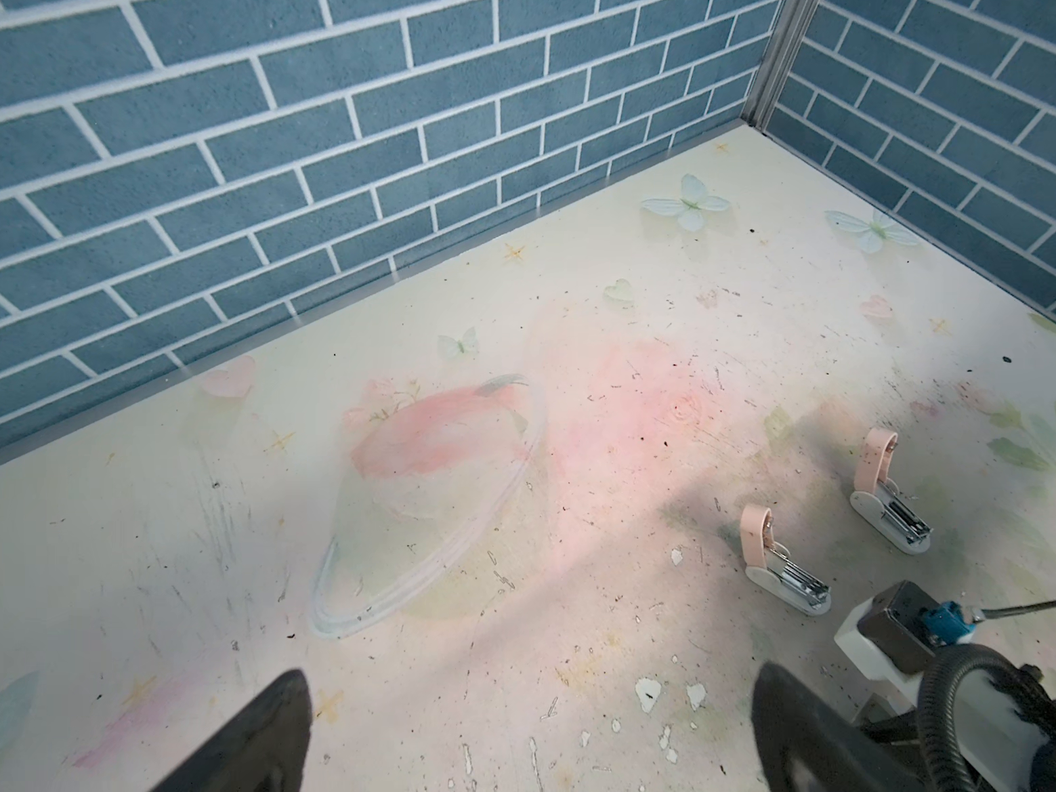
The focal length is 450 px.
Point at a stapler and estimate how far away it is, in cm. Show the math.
Location: (877, 499)
Opposite edges: (864, 442), (903, 552)
Apparent size = sqrt((903 - 864)**2 + (552 - 442)**2) = 117 px
Physical size ~ 9.6 cm
Depth = focal length * physical size / apparent size = 450 * 9.6 / 117 = 36.9 cm
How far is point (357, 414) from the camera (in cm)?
44.0
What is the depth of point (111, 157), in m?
0.342
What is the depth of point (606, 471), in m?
0.417
